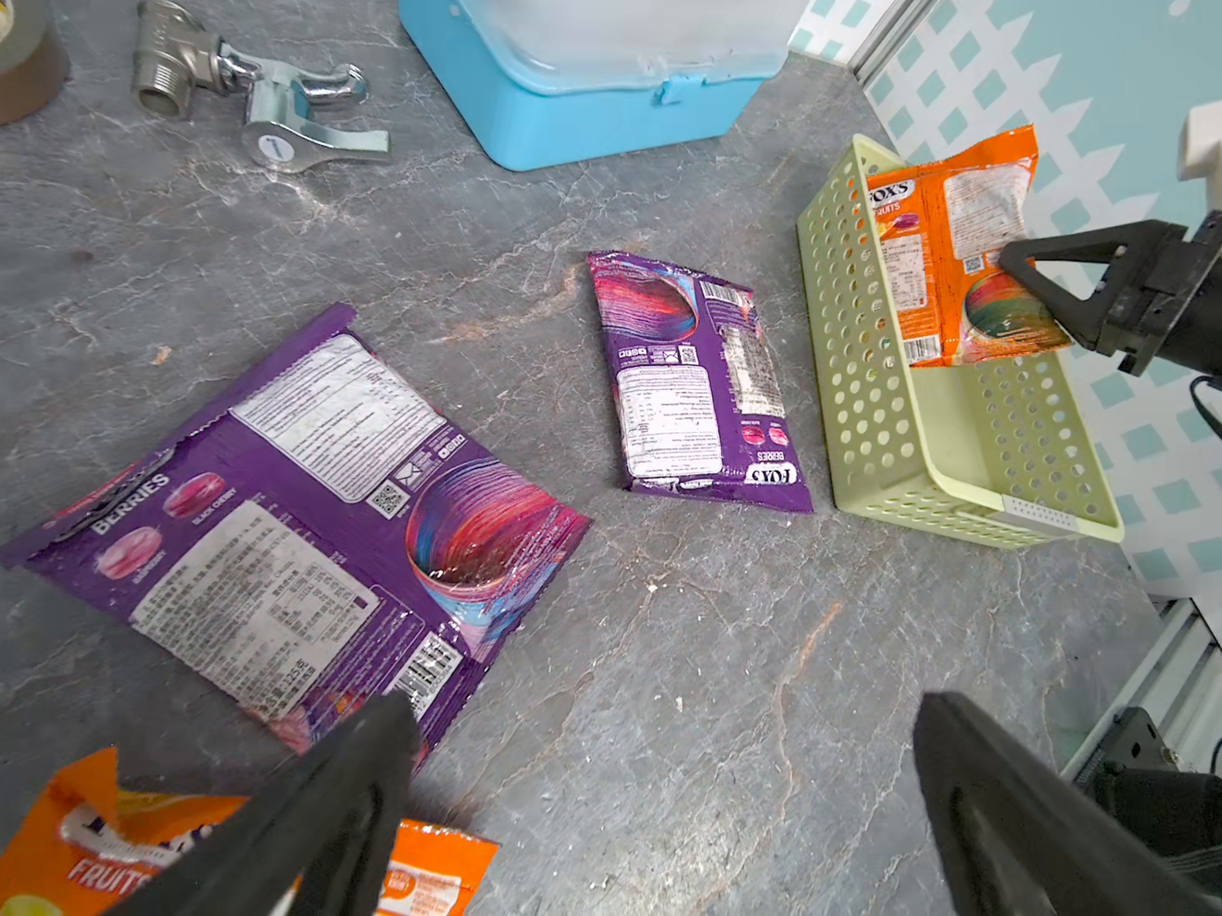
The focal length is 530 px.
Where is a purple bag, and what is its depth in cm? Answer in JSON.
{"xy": [303, 512], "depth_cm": 20.2}
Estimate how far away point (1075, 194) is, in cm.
59.0
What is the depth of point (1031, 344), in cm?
35.5
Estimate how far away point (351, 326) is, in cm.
26.6
